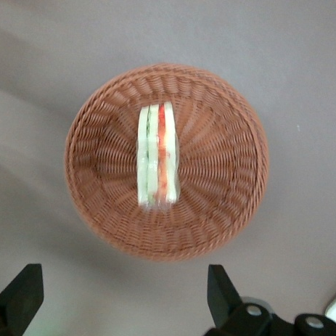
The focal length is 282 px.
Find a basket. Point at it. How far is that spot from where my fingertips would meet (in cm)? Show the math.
Where the fingertips would meet: pixel (127, 268), depth ≈ 16.3 cm
Basket: pixel (234, 182), depth ≈ 44.2 cm
Forward = object depth - fingertip depth = 44.2 - 16.3 = 27.9 cm
Right of the fingertips ≈ 14.7 cm
Down from the fingertips ≈ -4.5 cm
Straight-line distance = sqrt(forward^2 + right^2 + down^2) = sqrt(27.9^2 + 14.7^2 + (-4.5)^2) = 31.9 cm
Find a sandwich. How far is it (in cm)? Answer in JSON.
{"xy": [157, 155], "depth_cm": 35.9}
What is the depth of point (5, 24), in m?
0.409
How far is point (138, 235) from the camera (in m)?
0.464
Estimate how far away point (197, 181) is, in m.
0.447
